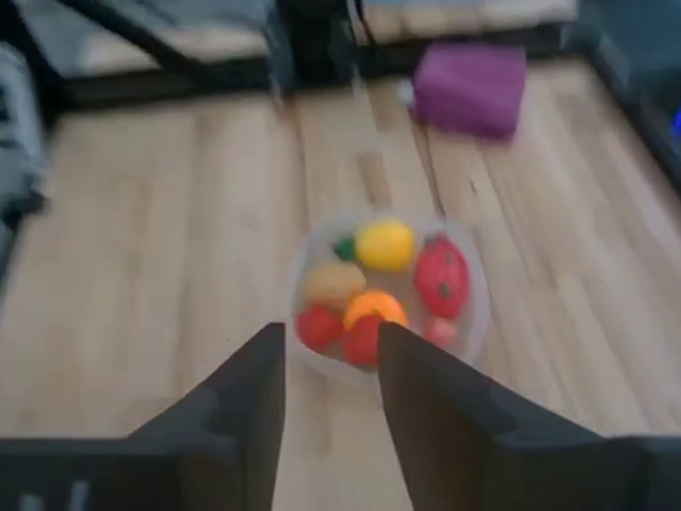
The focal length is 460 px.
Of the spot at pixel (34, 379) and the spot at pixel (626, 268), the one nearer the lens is the spot at pixel (34, 379).
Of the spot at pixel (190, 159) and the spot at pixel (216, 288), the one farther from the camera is the spot at pixel (190, 159).
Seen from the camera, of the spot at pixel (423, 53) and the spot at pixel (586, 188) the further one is the spot at pixel (423, 53).
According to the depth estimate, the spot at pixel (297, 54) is 59.6cm from the camera.
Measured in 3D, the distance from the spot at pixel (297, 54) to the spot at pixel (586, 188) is 38.1cm.
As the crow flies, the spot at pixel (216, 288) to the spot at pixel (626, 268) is 40.3cm.
